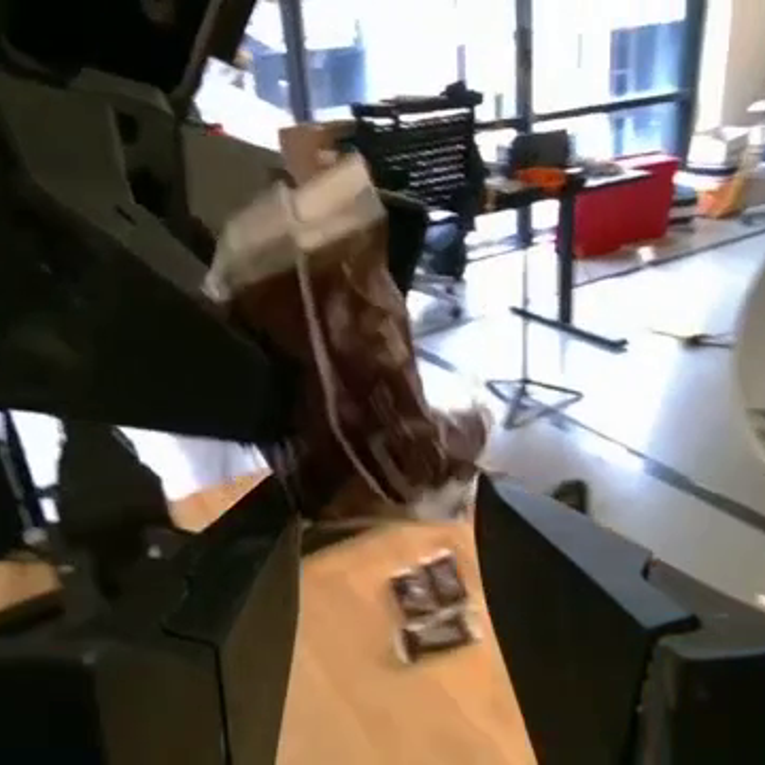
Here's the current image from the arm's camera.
The separation between the fingertips and the dark brown wrapped candy at (353, 364) measures 3.3 cm.
